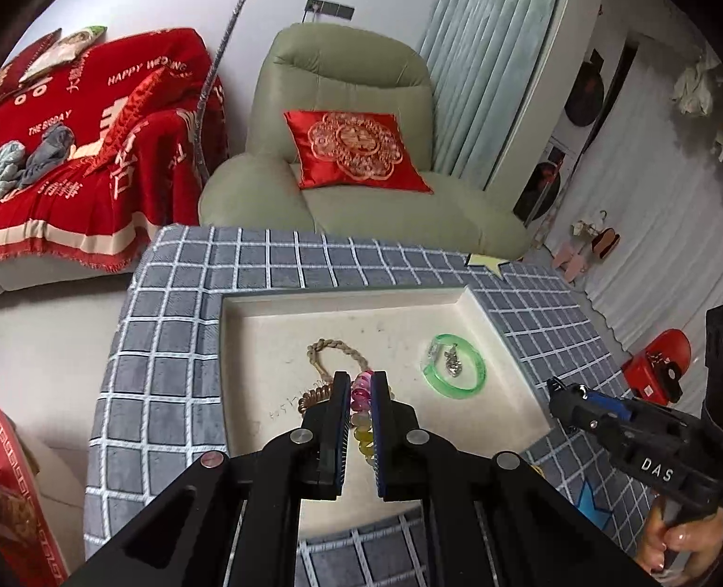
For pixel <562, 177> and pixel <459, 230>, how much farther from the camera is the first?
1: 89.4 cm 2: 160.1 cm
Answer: 1
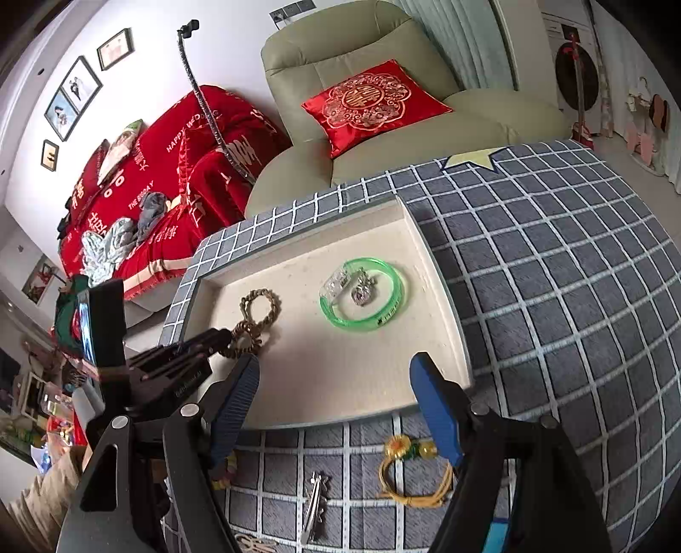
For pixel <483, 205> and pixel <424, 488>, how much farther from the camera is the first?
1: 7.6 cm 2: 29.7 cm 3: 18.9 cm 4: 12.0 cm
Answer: 4
